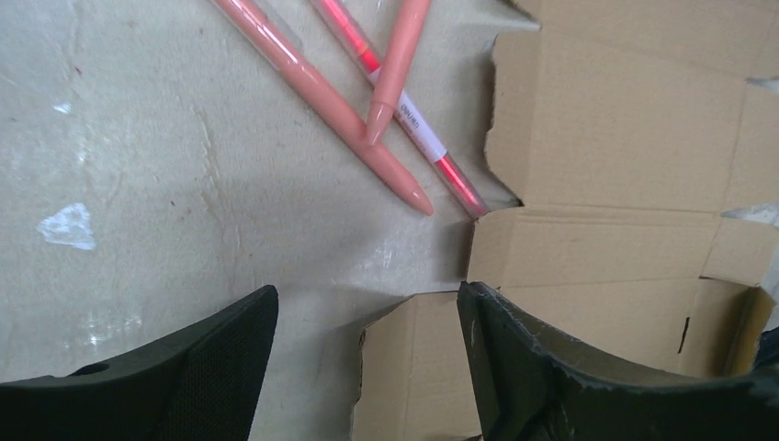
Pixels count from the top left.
the box seen at (625, 138) horizontal side vs hand: Right
